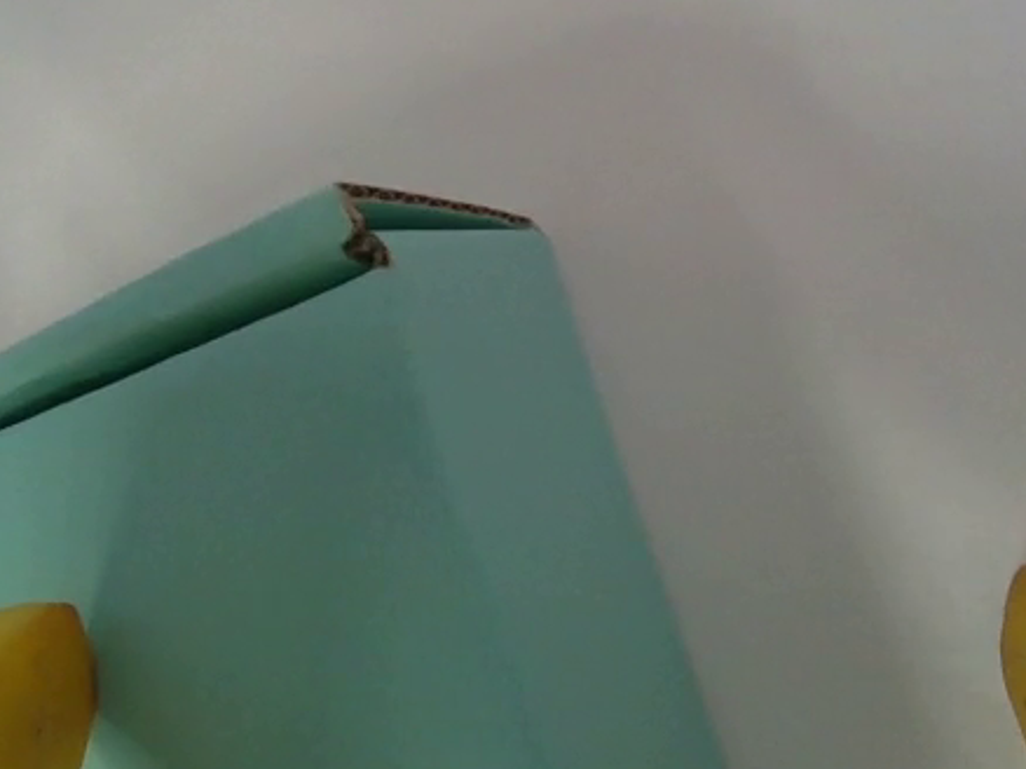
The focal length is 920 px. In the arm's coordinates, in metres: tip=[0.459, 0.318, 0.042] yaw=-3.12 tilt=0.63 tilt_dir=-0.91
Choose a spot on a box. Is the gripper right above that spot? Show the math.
Box: pixel (308, 538)
Going straight down, the gripper lands at: (529, 625)
Offset right in the picture ≈ -0.014 m
Offset up in the picture ≈ 0.012 m
Picture right, in the arm's axes = (cos(yaw), sin(yaw)) = (cos(-3.12), sin(-3.12)) = (-1.000, -0.022)
Picture up, in the arm's axes = (-sin(yaw), cos(yaw)) = (0.022, -1.000)
Move = offset right * picture right + offset up * picture up = -0.014 * (-1.000, -0.022) + 0.012 * (0.022, -1.000) = (0.014, -0.012) m
Target = tip + move = (0.459, 0.318) + (0.014, -0.012) = (0.473, 0.306) m
Length of the move = sqrt(0.014^2 + (-0.012)^2) = 0.018 m
Lined up (within 0.02 m)? 0.018 < 0.02, so yes
